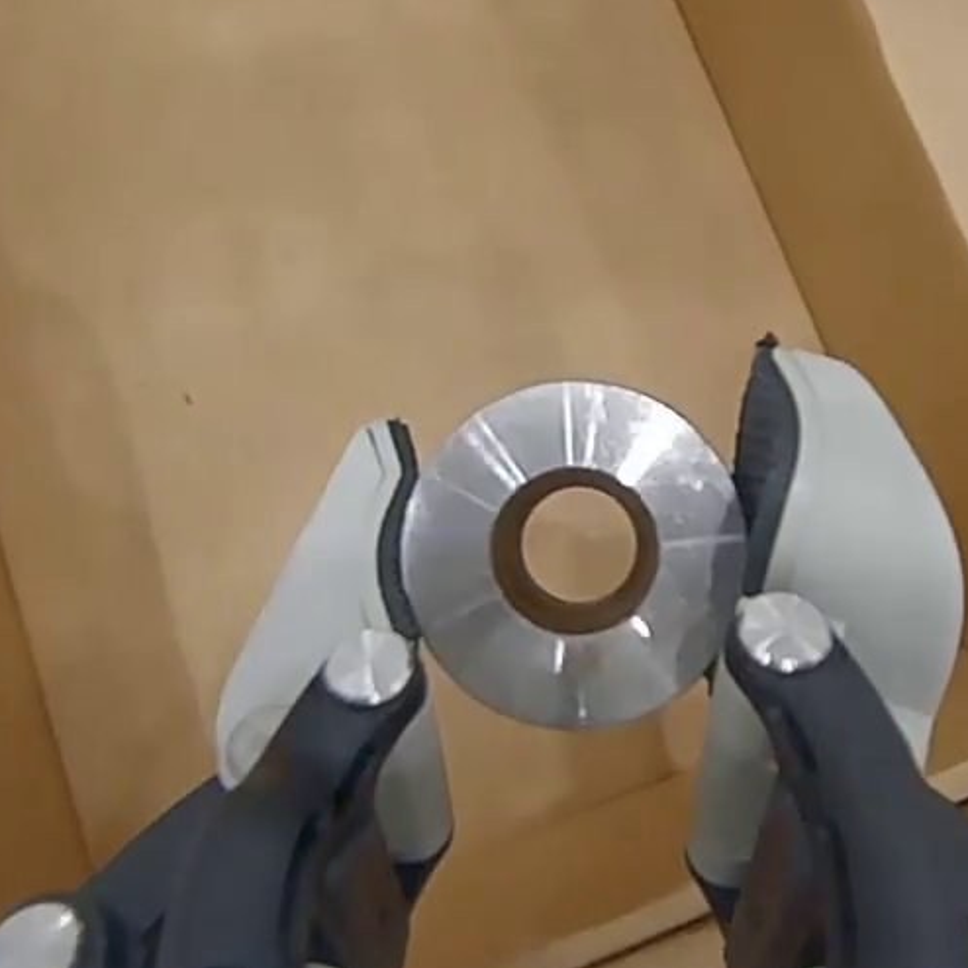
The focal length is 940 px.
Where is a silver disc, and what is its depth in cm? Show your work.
Pixel: (532, 655)
Edge pixels: (573, 381), (573, 727)
Span in pixels = 727 - 381 = 346 px
True span ≈ 4.1 cm
Depth = focal length * true span / span in pixels = 940 * 4.1 / 346 = 11.1 cm
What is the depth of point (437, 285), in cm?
23.3
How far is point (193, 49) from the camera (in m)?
0.240
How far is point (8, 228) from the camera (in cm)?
22.7
